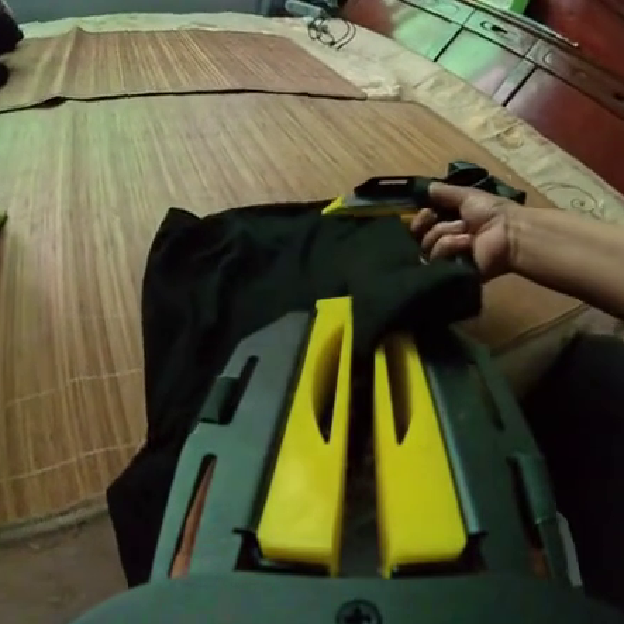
Work out how far the surface at column 47, row 252 is from the surface at column 183, row 165.
=> Approximately 9.7 inches.
Work out how far the surface at column 555, row 72 is from the surface at column 464, row 540.
=> Approximately 48.7 inches.
Work out how far the surface at column 203, row 26 is from the surface at column 54, row 562.
=> Approximately 60.2 inches.
Find the depth of the surface at column 183, row 165.
=> Depth: 21.9 inches.
